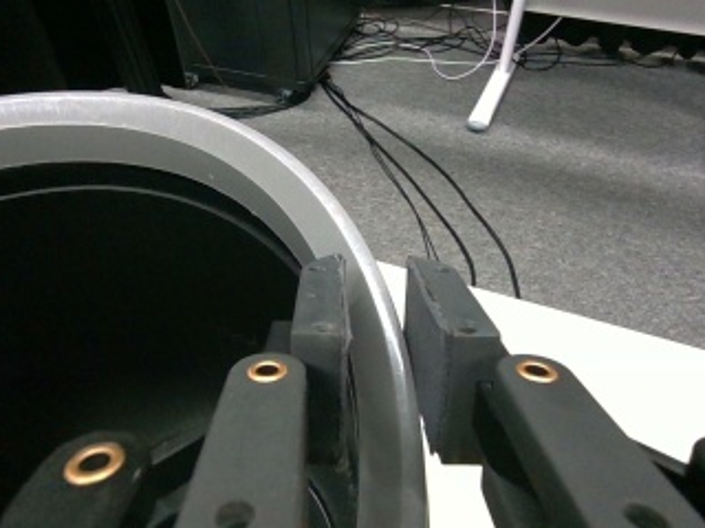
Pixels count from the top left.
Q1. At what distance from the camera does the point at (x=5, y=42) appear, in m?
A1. The depth of the point at (x=5, y=42) is 1.253 m.

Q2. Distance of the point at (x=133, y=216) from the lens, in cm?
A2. In camera coordinates, the point at (x=133, y=216) has a depth of 18.6 cm.

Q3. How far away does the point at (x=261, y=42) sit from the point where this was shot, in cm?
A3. From the lens, the point at (x=261, y=42) is about 157.6 cm away.

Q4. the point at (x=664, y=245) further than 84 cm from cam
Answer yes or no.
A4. Yes.

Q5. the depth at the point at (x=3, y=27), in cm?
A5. In this image, the depth of the point at (x=3, y=27) is roughly 123.7 cm.

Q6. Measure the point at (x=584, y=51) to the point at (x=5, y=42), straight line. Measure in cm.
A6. The real-world distance between the point at (x=584, y=51) and the point at (x=5, y=42) is approximately 201.8 cm.

